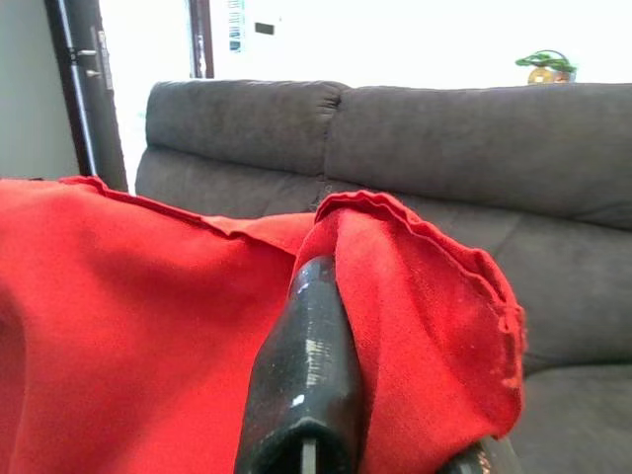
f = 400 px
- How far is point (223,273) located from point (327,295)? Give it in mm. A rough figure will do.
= 53
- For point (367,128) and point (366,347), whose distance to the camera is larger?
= point (367,128)
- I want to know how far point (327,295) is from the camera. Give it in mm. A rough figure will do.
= 68
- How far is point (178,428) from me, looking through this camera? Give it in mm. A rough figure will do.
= 102
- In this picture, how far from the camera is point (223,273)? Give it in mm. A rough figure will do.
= 113
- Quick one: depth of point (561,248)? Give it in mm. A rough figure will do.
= 656
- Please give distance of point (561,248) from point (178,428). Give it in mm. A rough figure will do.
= 708
